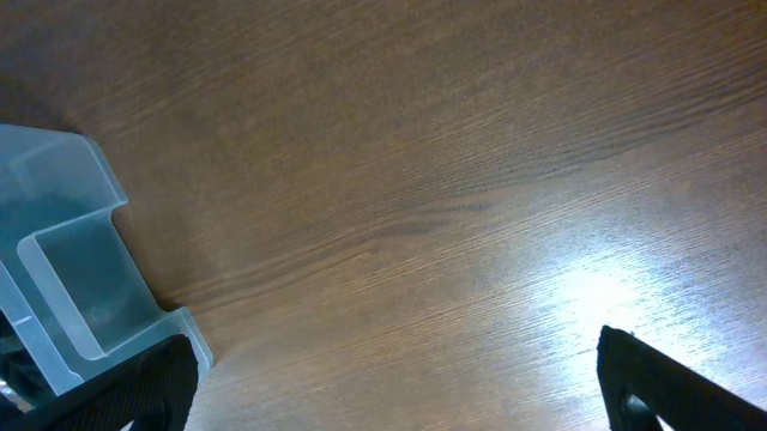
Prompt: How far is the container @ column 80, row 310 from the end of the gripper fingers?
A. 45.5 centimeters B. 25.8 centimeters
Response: B

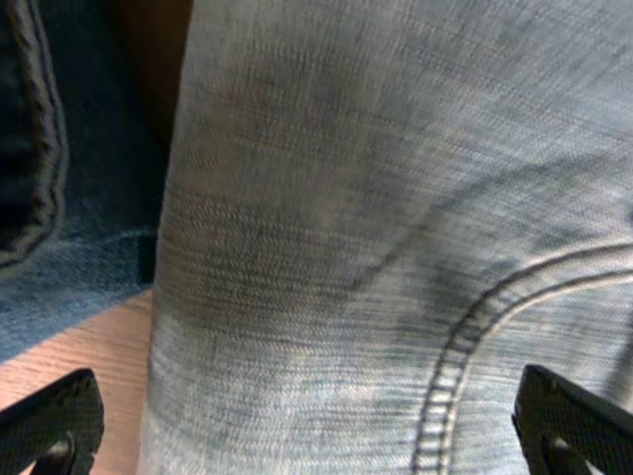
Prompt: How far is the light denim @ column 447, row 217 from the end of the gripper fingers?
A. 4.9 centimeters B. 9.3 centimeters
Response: A

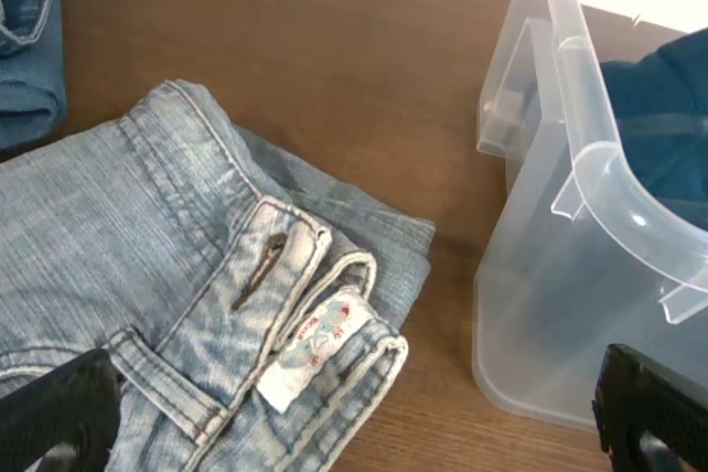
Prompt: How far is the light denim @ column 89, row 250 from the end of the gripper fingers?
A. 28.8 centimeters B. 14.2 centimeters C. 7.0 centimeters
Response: B

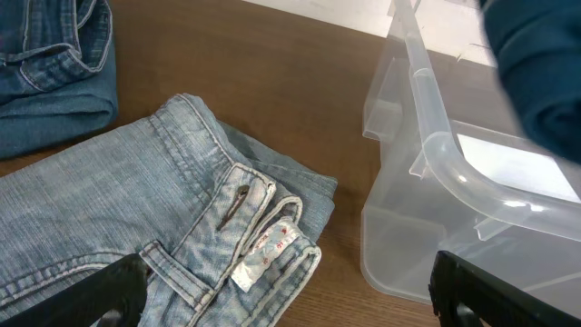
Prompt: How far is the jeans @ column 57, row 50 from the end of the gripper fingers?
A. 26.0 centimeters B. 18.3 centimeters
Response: A

